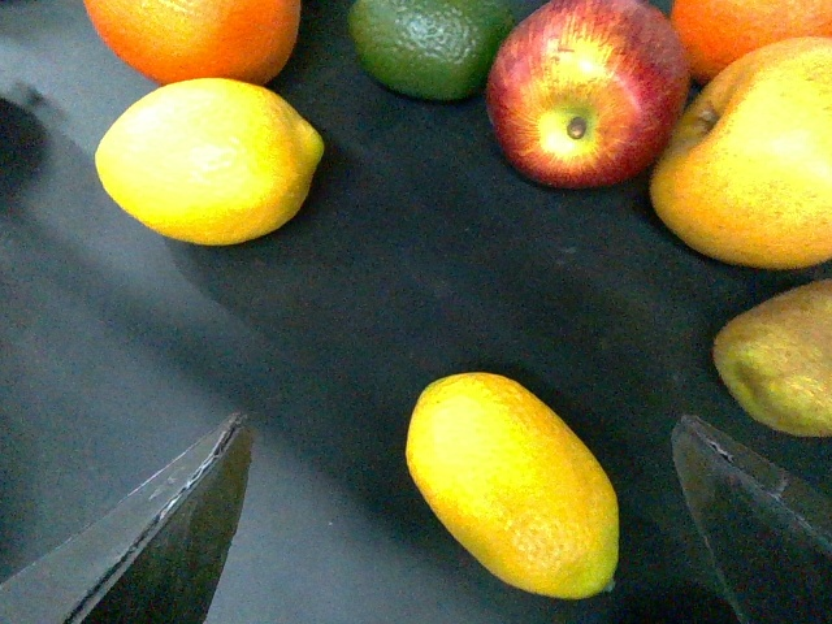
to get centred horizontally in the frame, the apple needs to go left.
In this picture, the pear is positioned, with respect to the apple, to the right.
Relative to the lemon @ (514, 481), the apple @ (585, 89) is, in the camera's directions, 3.4cm to the right, 13.5cm up and 3.8cm forward.
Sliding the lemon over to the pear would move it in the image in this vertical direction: up.
